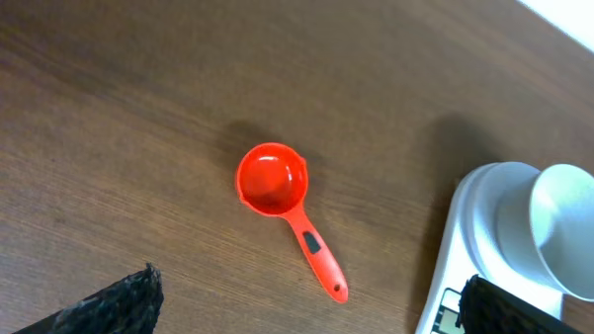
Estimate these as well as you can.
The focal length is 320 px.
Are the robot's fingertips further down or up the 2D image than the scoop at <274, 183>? down
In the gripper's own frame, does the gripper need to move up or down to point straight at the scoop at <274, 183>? down
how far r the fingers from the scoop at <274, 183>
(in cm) 18.9 centimetres
